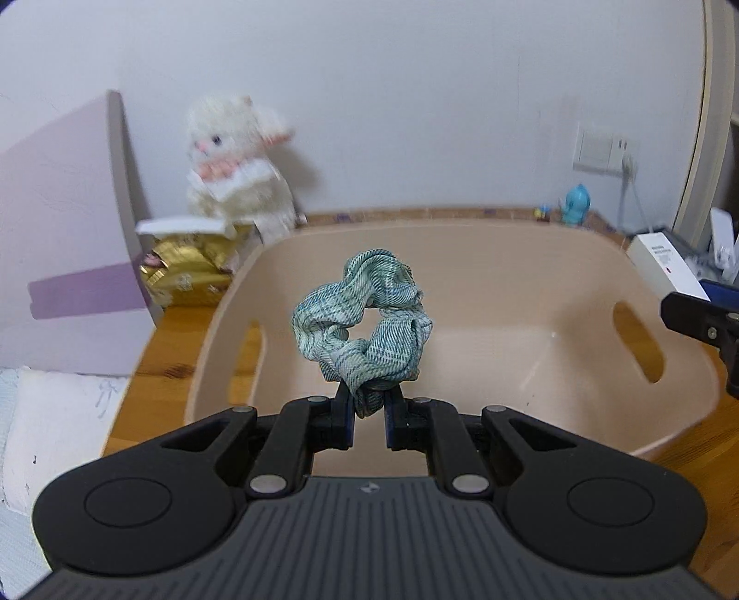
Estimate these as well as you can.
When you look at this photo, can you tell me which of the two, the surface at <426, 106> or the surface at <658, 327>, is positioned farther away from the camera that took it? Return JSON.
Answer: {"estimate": "surface at <426, 106>"}
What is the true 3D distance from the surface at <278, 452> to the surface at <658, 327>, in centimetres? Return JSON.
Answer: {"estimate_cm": 26.2}
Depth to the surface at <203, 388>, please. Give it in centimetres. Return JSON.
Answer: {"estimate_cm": 15.4}
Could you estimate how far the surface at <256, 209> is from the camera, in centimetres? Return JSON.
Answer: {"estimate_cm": 42.7}
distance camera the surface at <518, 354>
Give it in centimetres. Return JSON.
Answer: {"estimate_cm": 31.0}
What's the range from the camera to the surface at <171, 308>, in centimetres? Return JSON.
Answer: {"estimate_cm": 39.3}
